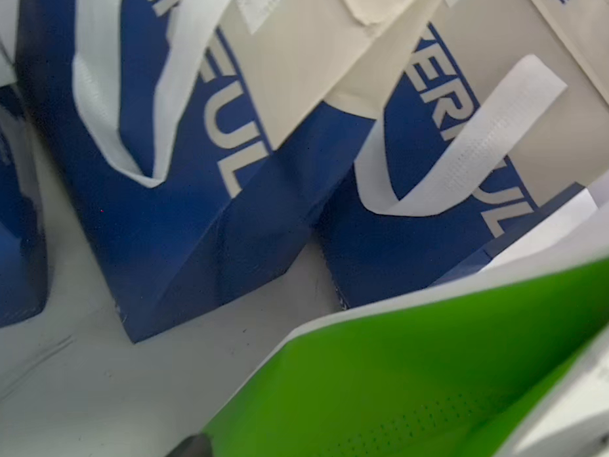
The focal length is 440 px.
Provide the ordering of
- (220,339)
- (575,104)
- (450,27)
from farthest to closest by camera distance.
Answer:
(220,339) → (450,27) → (575,104)

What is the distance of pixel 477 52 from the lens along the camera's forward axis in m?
0.238

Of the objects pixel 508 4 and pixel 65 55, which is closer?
pixel 508 4

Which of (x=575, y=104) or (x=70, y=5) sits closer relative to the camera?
(x=575, y=104)

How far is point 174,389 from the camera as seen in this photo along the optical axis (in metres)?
0.303

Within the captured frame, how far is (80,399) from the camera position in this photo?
0.940 feet

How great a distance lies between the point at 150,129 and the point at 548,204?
198mm

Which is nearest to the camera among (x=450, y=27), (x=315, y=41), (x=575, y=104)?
(x=315, y=41)

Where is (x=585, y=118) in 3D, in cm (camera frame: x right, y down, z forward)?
(13.7, -5.1, 18.9)

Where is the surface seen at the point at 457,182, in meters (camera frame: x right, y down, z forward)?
(0.083, -0.023, 0.227)

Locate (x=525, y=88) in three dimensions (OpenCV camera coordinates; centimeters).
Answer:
(11.0, -6.5, 19.9)

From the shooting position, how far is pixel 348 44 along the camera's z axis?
0.473ft

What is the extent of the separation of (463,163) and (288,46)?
0.110 m

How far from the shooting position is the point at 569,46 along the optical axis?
0.631 ft

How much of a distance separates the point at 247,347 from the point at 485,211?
0.187 meters

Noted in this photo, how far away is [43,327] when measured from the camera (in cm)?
29.7

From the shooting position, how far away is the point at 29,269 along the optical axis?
0.255 metres

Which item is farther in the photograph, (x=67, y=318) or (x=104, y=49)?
(x=67, y=318)

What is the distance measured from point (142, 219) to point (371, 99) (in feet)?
0.425

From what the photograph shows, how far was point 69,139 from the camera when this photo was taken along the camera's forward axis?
0.294 meters

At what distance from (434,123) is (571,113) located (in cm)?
8.6

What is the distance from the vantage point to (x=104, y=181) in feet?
0.878

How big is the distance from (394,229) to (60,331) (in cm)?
20.1
